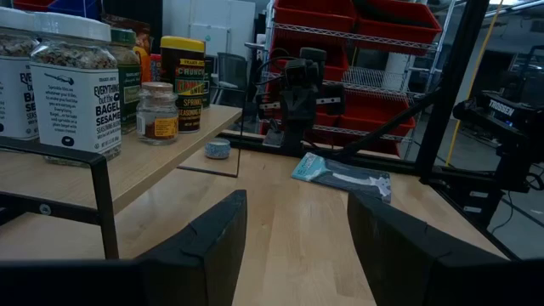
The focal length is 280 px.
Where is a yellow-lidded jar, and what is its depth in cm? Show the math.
Location: (182, 50)
Edge pixels: (184, 38), (184, 132)
Size in the image = 132 - 38 = 94 px
Actual size: about 10.4 cm
Depth = focal length * actual size / size in the image = 280 * 10.4 / 94 = 31.0 cm
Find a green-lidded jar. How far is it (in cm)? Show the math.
Location: (123, 36)
Edge pixels: (120, 29), (135, 128)
Size in the image = sqrt((135 - 120)^2 + (128 - 29)^2) = 100 px
Actual size: about 10.7 cm
Depth = focal length * actual size / size in the image = 280 * 10.7 / 100 = 30.0 cm
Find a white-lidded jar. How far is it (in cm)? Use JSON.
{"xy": [72, 60], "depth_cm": 18.6}
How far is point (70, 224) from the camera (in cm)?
36.7
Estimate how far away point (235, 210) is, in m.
0.09
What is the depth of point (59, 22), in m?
0.18
